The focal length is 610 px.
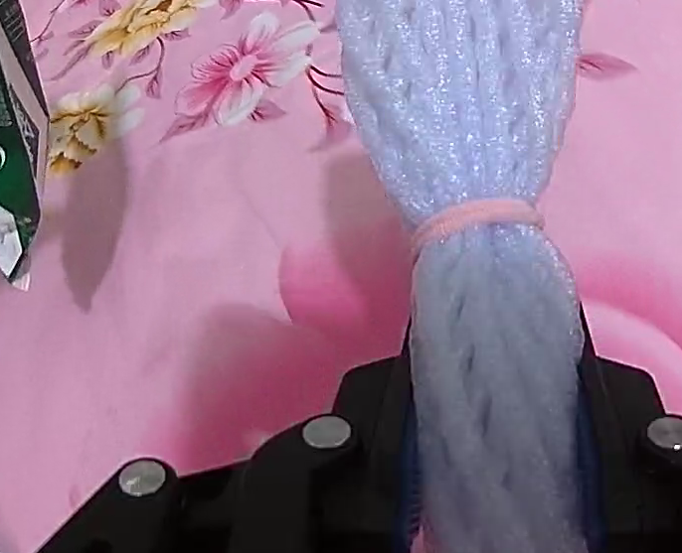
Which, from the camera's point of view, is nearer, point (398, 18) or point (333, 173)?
point (398, 18)

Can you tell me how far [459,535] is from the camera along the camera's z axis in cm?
8.5

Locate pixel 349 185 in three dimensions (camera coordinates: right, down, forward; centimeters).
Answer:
(0.4, -4.1, 27.4)

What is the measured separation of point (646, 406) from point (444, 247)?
1.70 inches

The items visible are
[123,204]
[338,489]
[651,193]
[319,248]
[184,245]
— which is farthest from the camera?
[123,204]

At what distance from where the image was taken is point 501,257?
0.100m

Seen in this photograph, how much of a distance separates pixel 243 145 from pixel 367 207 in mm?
88

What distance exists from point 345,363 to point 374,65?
0.137 meters

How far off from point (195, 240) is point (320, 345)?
3.58 inches

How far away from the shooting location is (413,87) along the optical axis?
0.106 meters

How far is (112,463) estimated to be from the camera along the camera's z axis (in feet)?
0.767

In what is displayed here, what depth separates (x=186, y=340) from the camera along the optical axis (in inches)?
10.09

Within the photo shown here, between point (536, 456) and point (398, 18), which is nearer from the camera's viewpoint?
point (536, 456)

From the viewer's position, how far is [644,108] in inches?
9.52

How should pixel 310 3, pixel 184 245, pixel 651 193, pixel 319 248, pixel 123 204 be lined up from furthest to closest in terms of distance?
pixel 310 3 > pixel 123 204 > pixel 184 245 > pixel 319 248 > pixel 651 193

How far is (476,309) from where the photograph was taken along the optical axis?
96 millimetres

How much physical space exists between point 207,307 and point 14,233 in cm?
9.2

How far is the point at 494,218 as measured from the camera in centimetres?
10.4

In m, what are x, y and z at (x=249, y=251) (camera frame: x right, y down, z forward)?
(-0.041, -0.010, 0.273)

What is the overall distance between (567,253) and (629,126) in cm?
7.2

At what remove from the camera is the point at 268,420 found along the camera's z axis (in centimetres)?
22.1

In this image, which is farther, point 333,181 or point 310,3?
point 310,3

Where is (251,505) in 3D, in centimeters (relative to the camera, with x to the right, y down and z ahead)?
(-1.3, 2.9, 7.4)
